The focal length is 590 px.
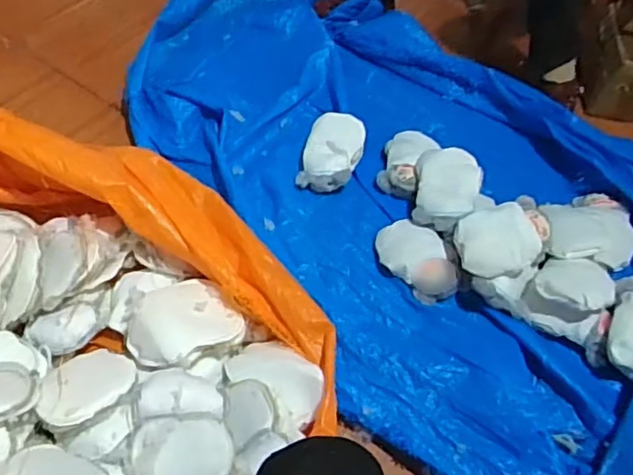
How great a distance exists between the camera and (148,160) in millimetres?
1016

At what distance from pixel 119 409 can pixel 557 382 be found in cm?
72.8

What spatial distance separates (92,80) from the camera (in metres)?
1.355

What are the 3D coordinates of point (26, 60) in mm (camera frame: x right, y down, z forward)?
(-694, -420, 1376)

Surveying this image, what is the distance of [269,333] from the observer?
37.08 inches

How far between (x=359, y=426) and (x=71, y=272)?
1.711ft

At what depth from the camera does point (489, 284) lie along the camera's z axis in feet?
3.428

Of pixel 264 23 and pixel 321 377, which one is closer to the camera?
pixel 321 377

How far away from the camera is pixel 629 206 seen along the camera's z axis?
1183 millimetres

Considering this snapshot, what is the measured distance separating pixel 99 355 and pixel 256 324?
9.90 inches

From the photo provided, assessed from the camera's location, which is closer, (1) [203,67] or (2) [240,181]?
(2) [240,181]

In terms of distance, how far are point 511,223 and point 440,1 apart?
765mm

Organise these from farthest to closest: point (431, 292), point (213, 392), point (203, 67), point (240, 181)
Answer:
point (203, 67) → point (240, 181) → point (431, 292) → point (213, 392)

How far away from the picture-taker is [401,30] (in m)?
1.398

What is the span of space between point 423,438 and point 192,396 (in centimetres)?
39.1

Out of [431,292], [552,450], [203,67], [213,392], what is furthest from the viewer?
[203,67]

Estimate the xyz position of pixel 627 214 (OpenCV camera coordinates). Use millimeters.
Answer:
(592, -43, 1176)

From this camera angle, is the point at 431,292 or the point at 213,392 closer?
the point at 213,392

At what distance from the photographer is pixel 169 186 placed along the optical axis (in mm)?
989

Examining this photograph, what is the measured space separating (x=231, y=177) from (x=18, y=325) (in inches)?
19.28

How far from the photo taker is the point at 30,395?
0.803 meters

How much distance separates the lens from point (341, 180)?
1176mm

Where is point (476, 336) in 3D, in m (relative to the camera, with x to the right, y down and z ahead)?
(0.282, 0.177, 1.061)
